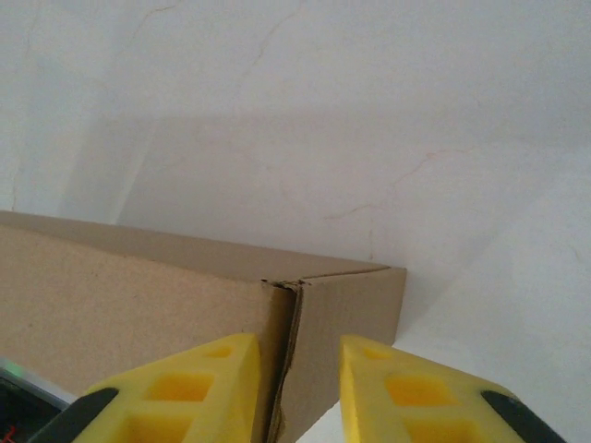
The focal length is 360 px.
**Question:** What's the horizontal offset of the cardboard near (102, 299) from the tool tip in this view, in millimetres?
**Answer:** Maybe 69 mm left.

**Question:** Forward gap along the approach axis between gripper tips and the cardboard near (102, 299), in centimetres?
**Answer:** 3 cm along the approach axis.

